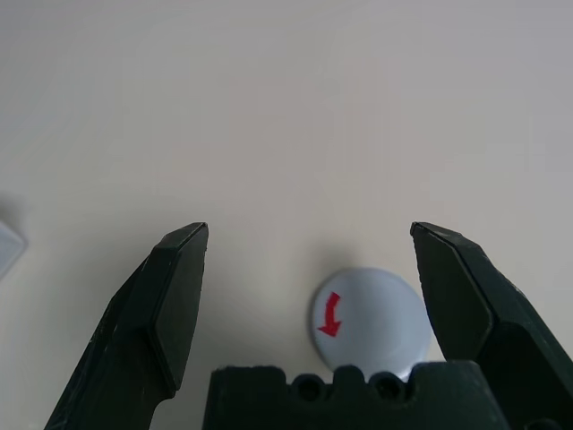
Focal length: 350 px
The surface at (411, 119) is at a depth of 22.2 centimeters.
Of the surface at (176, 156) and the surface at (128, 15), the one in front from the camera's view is the surface at (176, 156).
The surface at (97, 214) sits 19.5 centimeters from the camera.
